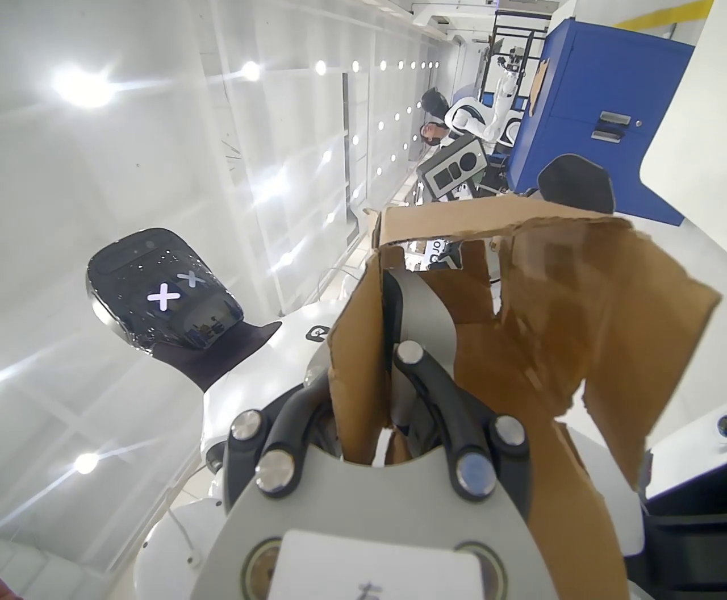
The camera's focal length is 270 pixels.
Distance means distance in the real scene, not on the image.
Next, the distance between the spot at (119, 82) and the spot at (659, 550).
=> 4.49 meters
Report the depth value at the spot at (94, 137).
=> 2.36 meters
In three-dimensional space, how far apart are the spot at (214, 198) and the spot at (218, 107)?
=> 1.15 meters
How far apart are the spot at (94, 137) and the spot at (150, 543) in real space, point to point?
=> 3.71 meters
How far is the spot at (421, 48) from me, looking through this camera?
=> 6.33 meters
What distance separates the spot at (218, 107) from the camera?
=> 3.35 meters
